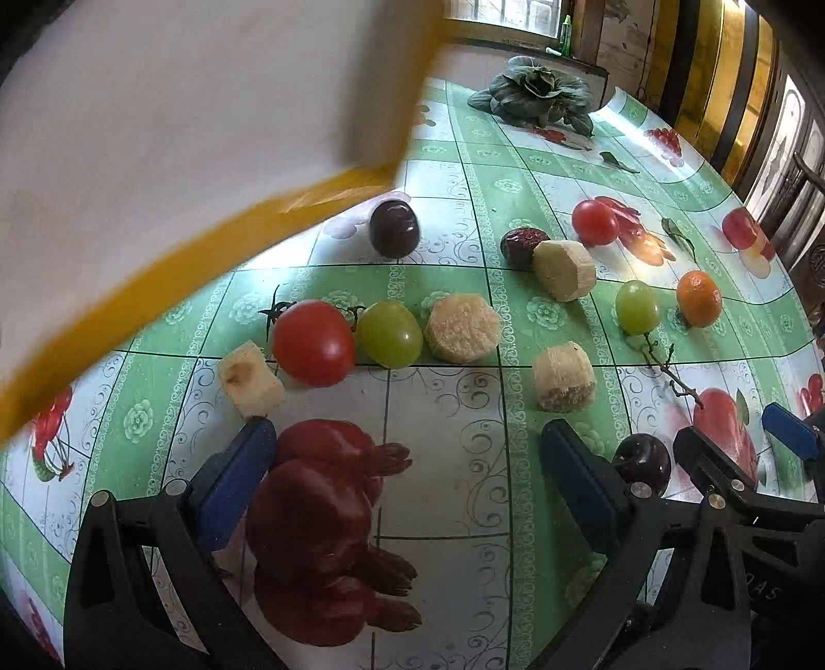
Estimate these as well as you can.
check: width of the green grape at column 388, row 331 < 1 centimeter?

nope

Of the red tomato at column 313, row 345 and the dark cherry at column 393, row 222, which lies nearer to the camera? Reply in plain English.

The nearer one is the red tomato.

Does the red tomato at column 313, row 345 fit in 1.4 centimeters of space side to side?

nope

